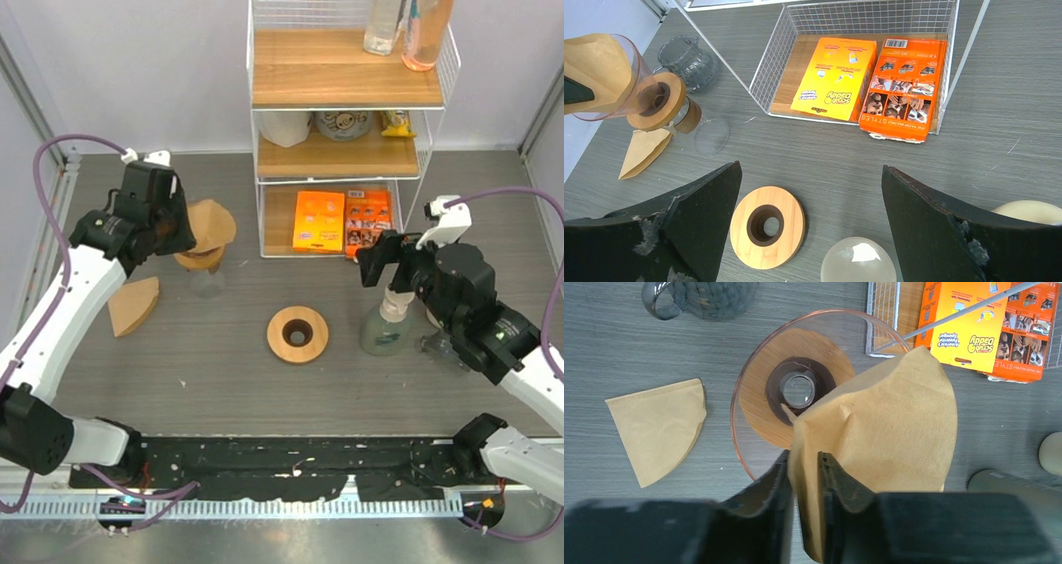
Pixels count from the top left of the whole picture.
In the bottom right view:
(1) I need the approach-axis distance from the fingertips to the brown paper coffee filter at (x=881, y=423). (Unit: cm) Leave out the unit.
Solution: 1.0
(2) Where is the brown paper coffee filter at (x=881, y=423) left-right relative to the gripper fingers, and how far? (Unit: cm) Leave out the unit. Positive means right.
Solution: 4.2
